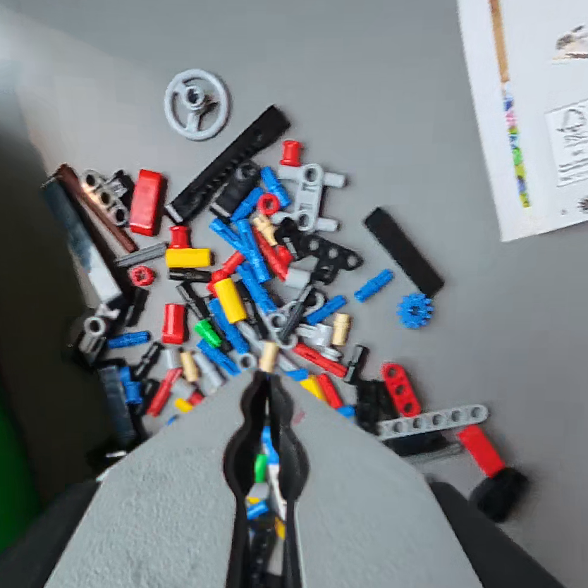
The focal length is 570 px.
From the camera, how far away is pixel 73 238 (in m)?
0.22

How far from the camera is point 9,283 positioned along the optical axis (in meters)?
0.23

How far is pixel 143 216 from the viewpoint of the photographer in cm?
22.5

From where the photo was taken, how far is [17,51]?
23.3 cm

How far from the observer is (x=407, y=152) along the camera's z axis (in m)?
0.23

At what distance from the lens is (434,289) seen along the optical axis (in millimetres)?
228

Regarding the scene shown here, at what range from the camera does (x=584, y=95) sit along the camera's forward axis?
0.23 m

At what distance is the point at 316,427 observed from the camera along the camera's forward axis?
0.352ft
